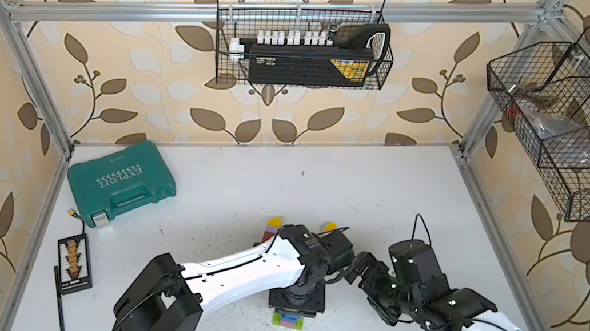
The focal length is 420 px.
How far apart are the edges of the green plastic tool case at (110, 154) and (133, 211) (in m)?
0.180
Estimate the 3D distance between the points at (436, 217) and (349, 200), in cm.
21.9
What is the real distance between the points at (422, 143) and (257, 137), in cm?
49.3
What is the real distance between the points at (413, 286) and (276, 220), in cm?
43.5
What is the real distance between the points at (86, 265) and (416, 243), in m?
0.708
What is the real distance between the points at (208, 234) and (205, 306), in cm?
54.3
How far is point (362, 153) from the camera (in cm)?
122.5
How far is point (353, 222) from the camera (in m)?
1.063
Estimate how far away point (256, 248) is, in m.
0.586
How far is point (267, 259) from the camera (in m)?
0.578
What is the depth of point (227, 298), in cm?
54.0
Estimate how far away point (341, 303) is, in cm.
93.3
